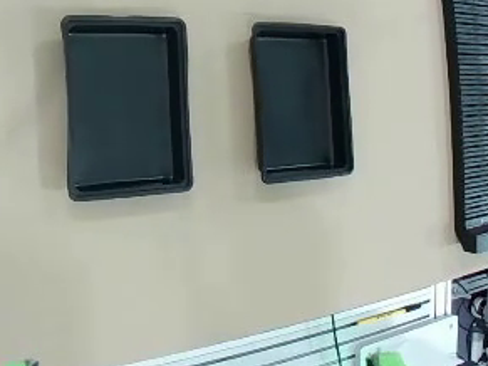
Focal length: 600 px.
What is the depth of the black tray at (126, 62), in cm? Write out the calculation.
Real size ≈ 13.0 cm
Edges: (68, 109), (187, 105)
Size in the image = √((187 − 68)² + (109 − 105)²) = 119 px
Depth = focal length × real size / size in the image = 600 × 13.0 / 119 = 65.5 cm
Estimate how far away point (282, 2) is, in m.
0.729
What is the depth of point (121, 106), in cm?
65.1
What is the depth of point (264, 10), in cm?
71.9
